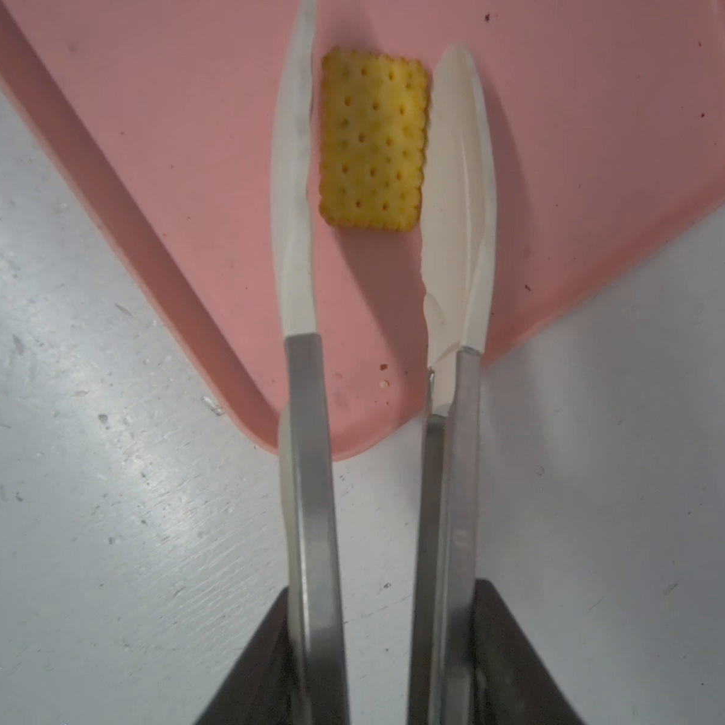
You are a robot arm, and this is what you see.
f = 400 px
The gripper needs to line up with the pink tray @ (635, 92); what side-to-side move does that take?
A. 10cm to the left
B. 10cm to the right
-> B. 10cm to the right
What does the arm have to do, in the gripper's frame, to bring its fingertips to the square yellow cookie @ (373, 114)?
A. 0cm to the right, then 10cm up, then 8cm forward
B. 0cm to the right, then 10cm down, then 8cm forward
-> A. 0cm to the right, then 10cm up, then 8cm forward
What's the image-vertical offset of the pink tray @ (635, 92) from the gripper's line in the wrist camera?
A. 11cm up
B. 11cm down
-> A. 11cm up
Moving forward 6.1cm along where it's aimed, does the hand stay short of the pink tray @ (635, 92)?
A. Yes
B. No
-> A. Yes
